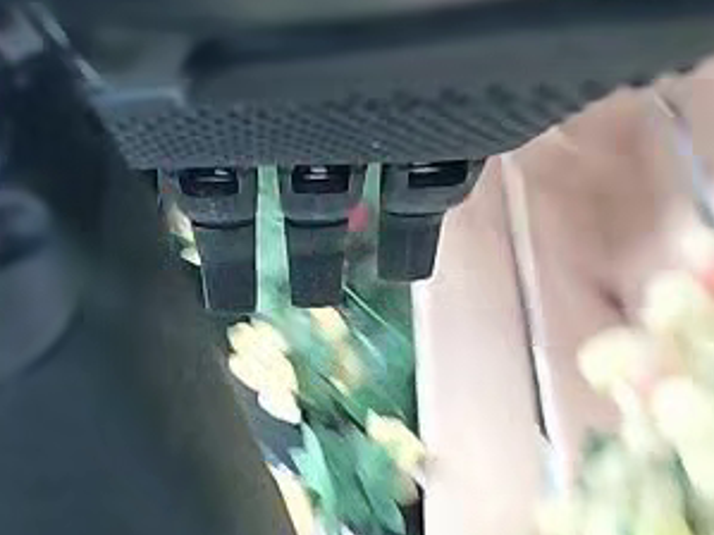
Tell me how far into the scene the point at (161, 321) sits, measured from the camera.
0.065 m
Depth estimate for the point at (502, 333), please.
0.431 m
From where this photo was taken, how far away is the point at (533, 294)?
0.452 m
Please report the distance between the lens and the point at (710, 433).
0.281 m
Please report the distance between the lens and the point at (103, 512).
0.061 m
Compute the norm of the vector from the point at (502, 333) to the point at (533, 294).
0.036 m
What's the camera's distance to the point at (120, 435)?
0.061 m
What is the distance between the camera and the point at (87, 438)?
0.059 m
